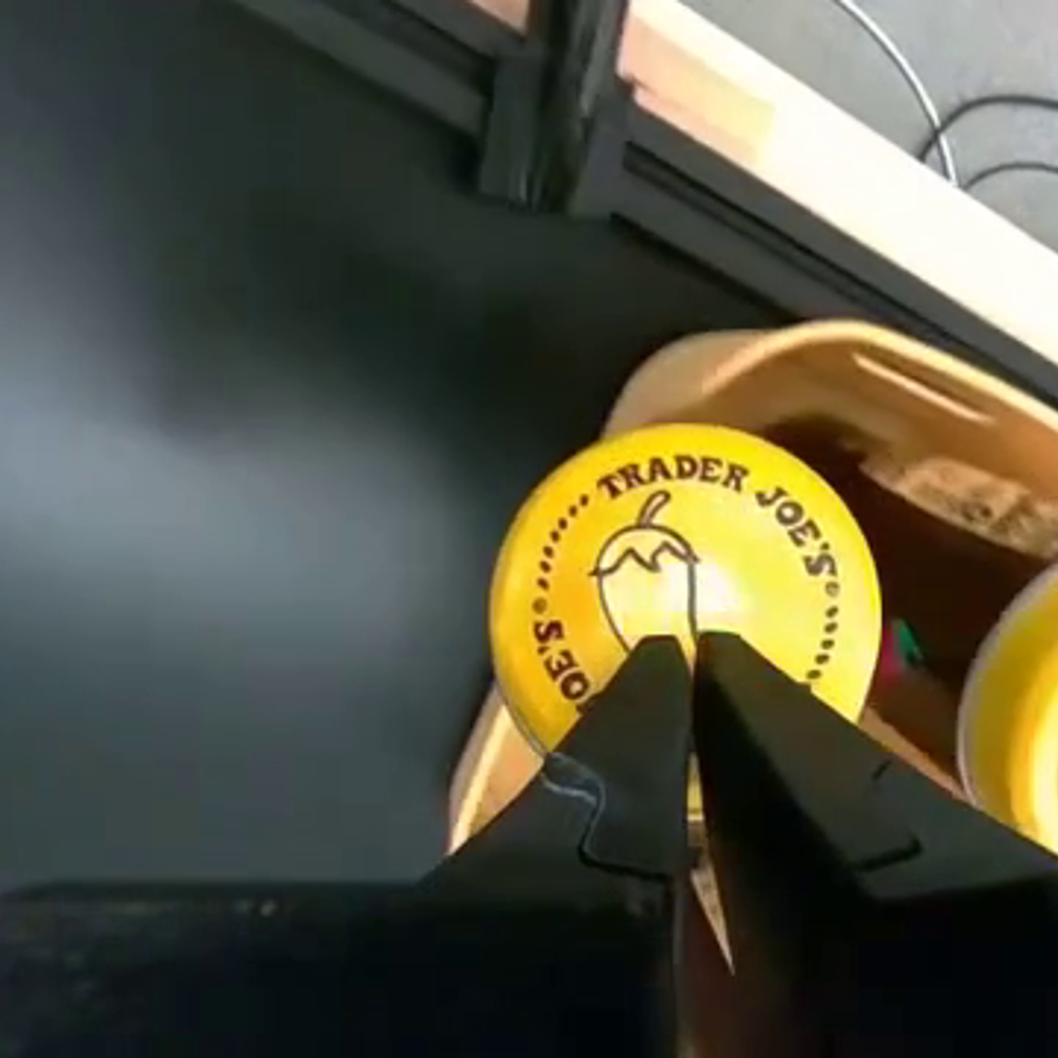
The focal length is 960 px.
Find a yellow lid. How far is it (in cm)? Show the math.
Position in the image: (686, 533)
Edge pixels: (492, 597), (870, 560)
Span in pixels = √((870 − 492)² + (597 − 560)²) = 380 px
True span ≈ 4.7 cm
Depth = focal length × true span / span in pixels = 960 × 4.7 / 380 = 11.9 cm
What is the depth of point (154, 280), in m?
0.180
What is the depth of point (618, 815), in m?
0.066
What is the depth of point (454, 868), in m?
0.059
